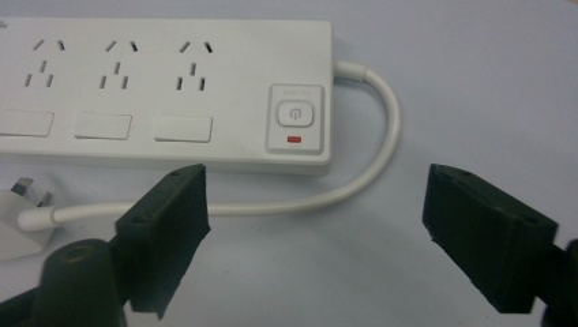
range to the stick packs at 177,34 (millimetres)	stick packs not found
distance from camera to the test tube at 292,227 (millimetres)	not in this picture
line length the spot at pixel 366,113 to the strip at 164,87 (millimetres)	116
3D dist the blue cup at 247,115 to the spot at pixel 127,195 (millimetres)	can't see any blue cup
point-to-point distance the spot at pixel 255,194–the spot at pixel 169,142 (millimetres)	54
